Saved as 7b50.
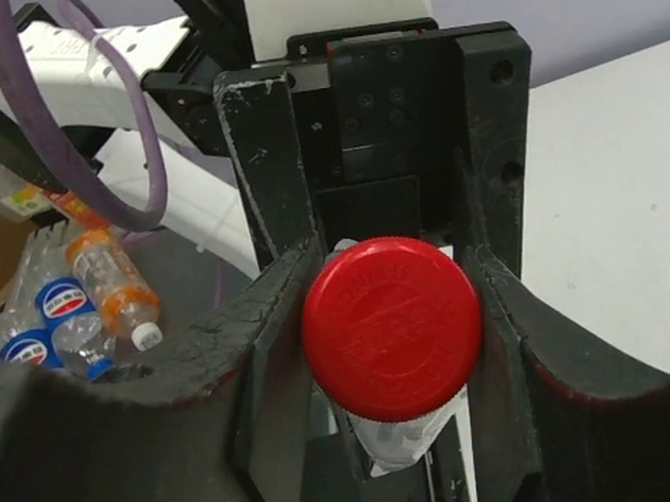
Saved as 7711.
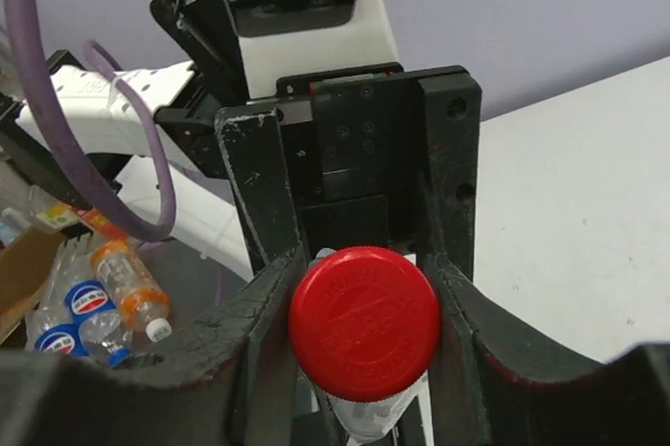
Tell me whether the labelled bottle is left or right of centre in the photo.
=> left
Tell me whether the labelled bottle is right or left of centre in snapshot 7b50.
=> left
